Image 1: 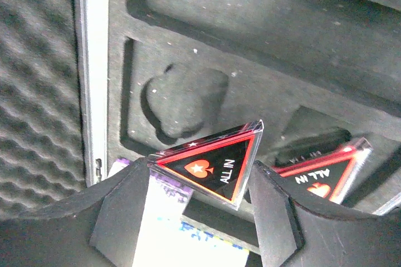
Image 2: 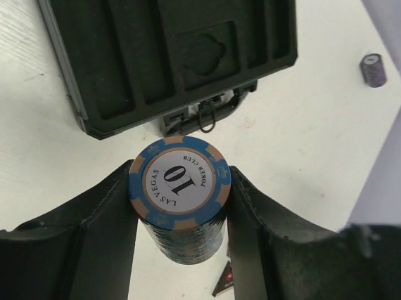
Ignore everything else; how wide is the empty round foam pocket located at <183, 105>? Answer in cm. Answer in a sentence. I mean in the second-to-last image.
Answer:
My estimate is 5.0 cm.
